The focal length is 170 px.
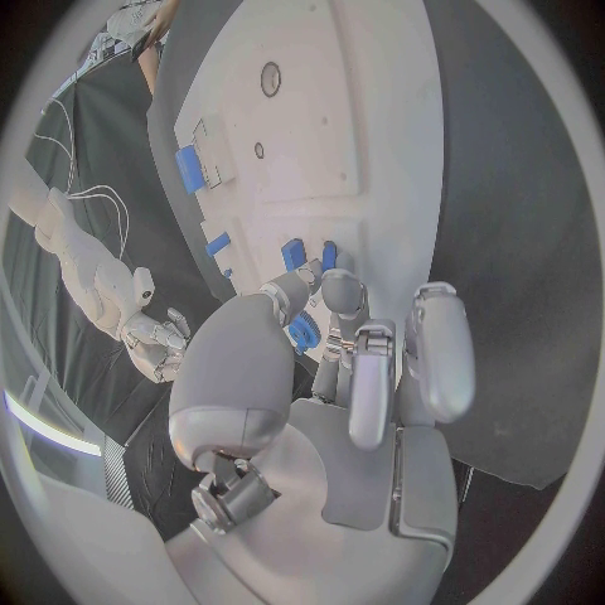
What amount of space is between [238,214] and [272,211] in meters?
0.078

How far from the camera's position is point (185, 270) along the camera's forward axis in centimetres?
93.8

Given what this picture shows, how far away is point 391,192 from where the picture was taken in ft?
0.294

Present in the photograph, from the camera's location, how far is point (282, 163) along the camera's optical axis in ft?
0.393

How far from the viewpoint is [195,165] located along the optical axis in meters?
0.200

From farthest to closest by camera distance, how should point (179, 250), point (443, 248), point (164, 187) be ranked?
point (179, 250), point (164, 187), point (443, 248)

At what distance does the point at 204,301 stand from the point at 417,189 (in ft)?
4.431

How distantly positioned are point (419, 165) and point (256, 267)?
0.786 ft

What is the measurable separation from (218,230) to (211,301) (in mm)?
1104

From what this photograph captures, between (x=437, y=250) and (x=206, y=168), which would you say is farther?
(x=206, y=168)

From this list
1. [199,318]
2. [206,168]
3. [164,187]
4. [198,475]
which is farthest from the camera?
[199,318]

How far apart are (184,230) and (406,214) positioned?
659 millimetres

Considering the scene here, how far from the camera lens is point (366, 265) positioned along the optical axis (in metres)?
0.132

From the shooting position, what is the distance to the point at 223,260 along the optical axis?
1.028 ft

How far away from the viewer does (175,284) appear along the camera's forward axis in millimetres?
899

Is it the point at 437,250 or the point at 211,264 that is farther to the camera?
the point at 211,264

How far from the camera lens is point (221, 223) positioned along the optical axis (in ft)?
0.792

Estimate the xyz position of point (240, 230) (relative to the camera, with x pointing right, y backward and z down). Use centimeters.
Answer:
(-9.5, -22.8, -8.7)

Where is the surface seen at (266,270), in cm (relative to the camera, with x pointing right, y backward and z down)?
(-5.7, -24.5, -4.1)

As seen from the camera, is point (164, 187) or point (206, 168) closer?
point (206, 168)

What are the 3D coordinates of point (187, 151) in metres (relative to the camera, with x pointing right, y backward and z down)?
(-0.181, -0.182, -0.188)

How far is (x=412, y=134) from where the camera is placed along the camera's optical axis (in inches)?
2.50

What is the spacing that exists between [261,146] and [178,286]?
3.684 ft
